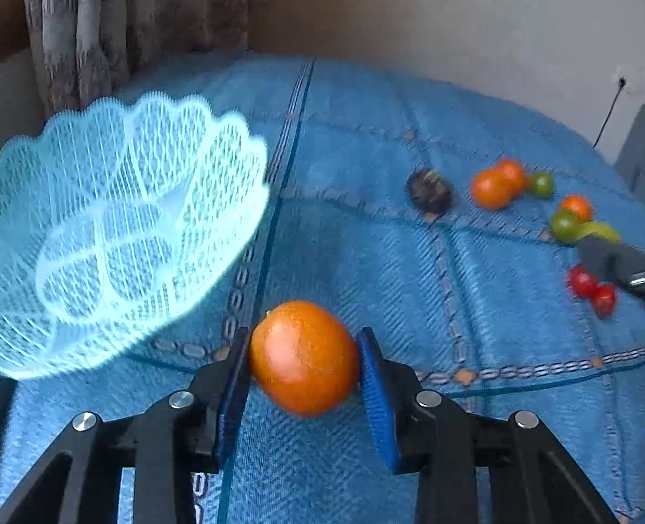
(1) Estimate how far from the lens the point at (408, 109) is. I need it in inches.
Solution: Close to 15.0 in.
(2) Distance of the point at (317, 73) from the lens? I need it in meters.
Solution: The depth is 0.422 m.
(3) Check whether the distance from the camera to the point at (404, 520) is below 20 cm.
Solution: yes
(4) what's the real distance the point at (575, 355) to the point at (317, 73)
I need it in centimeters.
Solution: It's about 45.4 cm.
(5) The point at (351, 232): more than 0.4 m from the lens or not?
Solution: no
